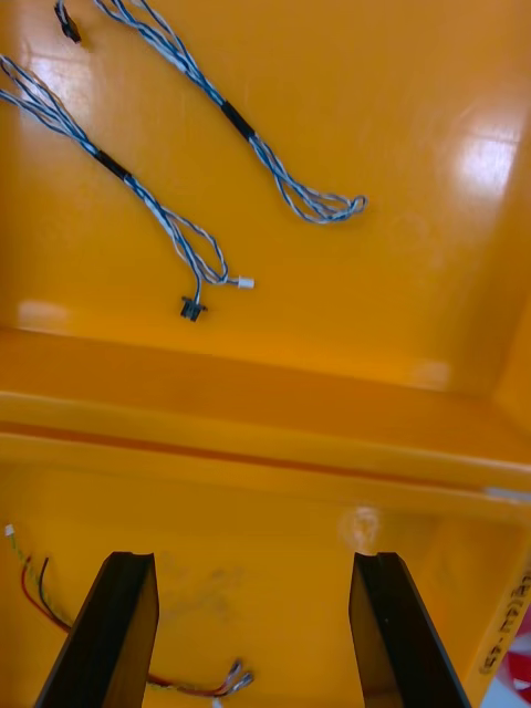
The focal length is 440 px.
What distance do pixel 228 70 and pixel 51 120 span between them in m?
0.086

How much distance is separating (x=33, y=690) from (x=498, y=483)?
1.220ft

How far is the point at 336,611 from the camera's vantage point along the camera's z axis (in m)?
0.310

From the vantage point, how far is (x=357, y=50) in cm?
19.7

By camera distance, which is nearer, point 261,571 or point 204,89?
point 204,89

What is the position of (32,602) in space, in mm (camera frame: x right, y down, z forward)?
(-156, 174, 302)

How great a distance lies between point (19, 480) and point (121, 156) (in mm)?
203

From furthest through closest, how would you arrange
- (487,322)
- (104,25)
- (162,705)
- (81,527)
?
(162,705)
(81,527)
(487,322)
(104,25)

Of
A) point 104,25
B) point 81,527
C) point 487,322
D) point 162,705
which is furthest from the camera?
point 162,705

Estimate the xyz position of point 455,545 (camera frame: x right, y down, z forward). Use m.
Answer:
(0.126, 0.122, 0.275)

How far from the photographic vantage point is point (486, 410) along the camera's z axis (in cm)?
24.3

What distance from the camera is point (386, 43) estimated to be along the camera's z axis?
0.196m

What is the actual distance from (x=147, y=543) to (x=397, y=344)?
0.205 meters

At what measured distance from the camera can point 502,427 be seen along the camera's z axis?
228 millimetres

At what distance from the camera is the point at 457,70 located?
20.0 cm

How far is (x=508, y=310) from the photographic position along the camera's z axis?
240 mm

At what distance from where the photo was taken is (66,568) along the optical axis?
0.294 meters

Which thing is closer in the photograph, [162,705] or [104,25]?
[104,25]

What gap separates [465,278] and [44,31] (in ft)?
0.772

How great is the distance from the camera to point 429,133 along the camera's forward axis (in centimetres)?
20.9

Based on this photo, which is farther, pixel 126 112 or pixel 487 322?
pixel 487 322

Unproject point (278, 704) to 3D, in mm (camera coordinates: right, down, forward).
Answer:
(17, 276, 340)

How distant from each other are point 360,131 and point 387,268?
6.9cm
